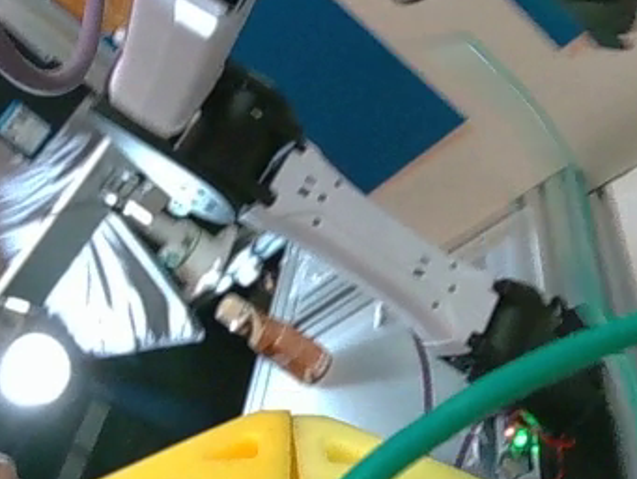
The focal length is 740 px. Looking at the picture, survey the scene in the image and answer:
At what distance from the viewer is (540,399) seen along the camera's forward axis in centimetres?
61.3

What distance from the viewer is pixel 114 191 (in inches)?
41.72

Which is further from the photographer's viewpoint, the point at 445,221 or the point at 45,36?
the point at 445,221

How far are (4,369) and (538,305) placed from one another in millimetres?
1167

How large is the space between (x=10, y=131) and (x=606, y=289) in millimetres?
758

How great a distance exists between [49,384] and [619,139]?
114.1 centimetres

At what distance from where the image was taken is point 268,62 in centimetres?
82.3

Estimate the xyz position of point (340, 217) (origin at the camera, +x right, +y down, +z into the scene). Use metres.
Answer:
(0.016, -0.016, 0.536)

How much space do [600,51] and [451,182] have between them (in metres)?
0.228

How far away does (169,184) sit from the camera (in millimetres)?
528

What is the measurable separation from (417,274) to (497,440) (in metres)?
0.219

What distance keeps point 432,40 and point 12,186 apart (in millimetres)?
803

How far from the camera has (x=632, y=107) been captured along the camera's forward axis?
0.792 metres

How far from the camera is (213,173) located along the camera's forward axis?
1.641 ft

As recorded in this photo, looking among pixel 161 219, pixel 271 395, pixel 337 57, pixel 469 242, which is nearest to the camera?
pixel 337 57

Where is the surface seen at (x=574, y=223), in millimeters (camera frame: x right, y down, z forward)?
(271, -18, 789)

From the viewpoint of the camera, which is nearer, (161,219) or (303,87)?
(303,87)

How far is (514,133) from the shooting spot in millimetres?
837

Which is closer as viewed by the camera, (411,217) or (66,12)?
(66,12)

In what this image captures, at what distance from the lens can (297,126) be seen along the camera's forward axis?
20.77 inches

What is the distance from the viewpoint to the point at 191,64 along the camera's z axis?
16.15 inches

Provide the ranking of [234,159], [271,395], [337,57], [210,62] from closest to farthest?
[210,62] → [234,159] → [337,57] → [271,395]

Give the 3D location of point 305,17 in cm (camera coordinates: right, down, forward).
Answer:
(-1.4, -24.0, 78.0)
